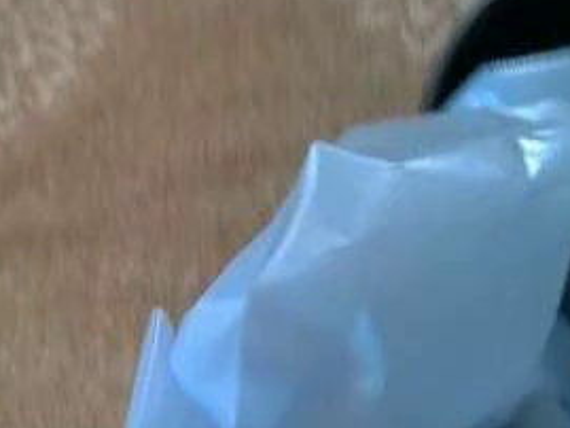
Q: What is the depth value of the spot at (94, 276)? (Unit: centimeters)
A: 53.8
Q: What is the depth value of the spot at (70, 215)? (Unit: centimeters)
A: 57.1
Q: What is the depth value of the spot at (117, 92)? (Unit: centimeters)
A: 64.4
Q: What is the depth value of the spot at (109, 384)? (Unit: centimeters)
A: 48.9
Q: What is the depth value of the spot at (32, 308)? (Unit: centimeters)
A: 52.2
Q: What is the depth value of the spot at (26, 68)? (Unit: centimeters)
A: 66.3
